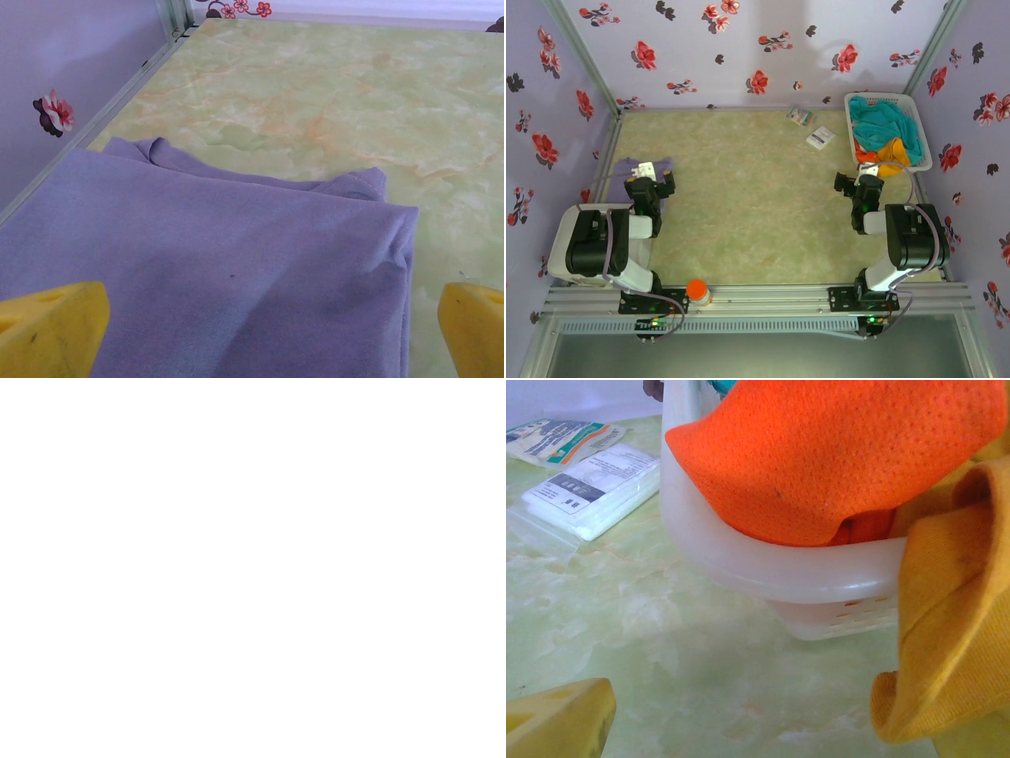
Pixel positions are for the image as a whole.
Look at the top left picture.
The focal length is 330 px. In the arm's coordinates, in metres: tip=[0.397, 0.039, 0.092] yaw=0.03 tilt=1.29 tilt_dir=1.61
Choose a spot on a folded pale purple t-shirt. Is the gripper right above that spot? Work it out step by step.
Folded pale purple t-shirt: at (209, 251)
Spot straight below the gripper: (278, 339)
Offset right in the picture ≈ -0.033 m
Offset up in the picture ≈ 0.039 m
Picture right, in the arm's axes = (cos(yaw), sin(yaw)) = (cos(0.03), sin(0.03)) = (1.000, 0.030)
Picture up, in the arm's axes = (-sin(yaw), cos(yaw)) = (-0.030, 1.000)
Move = offset right × picture right + offset up × picture up = -0.033 × (1.000, 0.030) + 0.039 × (-0.030, 1.000) = (-0.034, 0.038) m
Goal = tip + move = (0.397, 0.039) + (-0.034, 0.038) = (0.363, 0.077) m
Distance to move = √((-0.034)² + 0.038²) = 0.051 m
Lined up (within 0.02 m)? 0.051 ≥ 0.02, so no
